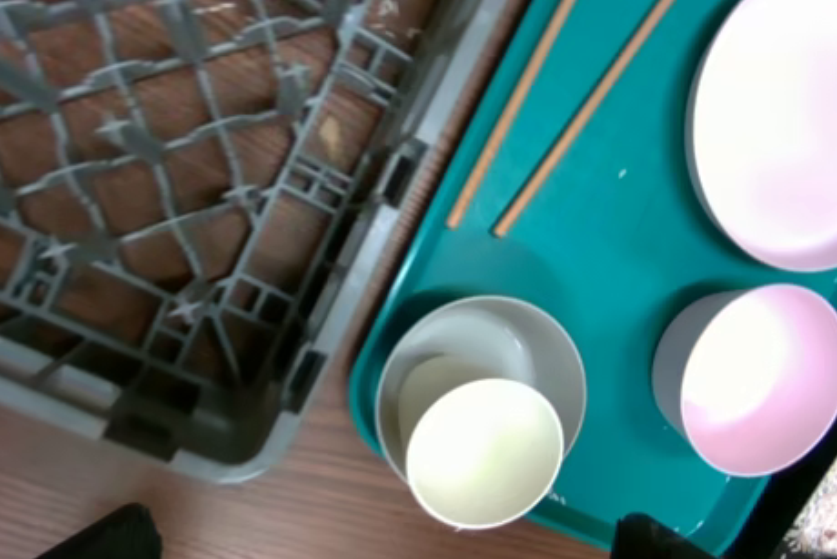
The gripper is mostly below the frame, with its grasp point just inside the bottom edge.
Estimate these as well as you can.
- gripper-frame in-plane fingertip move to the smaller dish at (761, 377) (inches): right 9.9; down 5.2
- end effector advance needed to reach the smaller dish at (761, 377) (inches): 10.6
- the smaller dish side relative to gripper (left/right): right
